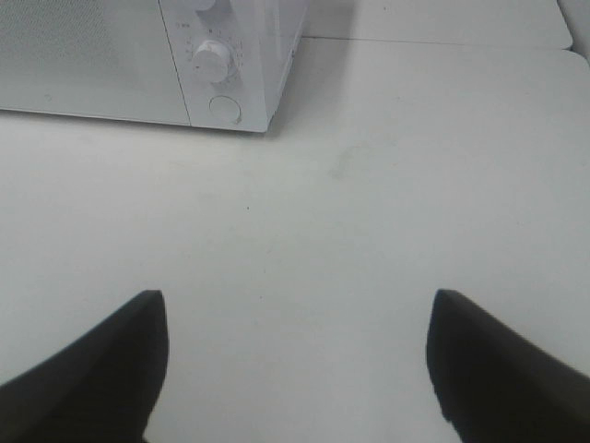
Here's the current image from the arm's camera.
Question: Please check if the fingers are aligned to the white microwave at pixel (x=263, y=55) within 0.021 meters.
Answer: No.

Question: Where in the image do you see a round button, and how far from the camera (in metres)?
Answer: (x=223, y=110), 0.52 meters

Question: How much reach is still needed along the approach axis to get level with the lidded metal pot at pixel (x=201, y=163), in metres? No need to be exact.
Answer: Not in the image.

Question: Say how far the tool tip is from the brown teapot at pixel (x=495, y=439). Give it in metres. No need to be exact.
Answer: No brown teapot visible.

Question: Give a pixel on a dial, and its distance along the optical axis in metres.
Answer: (x=213, y=60), 0.45 meters

